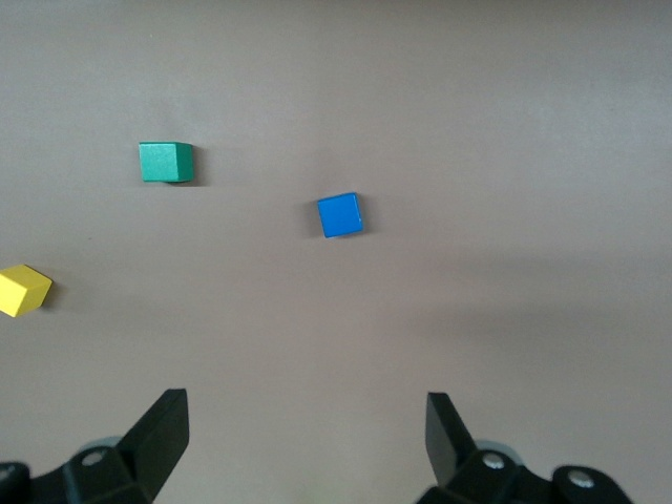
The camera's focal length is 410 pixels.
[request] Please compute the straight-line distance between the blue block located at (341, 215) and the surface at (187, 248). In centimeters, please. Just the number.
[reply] 23.4
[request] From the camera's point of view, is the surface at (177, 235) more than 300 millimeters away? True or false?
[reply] true
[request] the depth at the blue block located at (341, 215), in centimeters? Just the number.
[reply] 51.7
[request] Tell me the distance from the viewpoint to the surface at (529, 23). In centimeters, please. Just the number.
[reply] 51.1
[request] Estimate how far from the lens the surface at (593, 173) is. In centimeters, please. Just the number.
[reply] 54.4
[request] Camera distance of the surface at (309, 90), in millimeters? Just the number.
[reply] 535
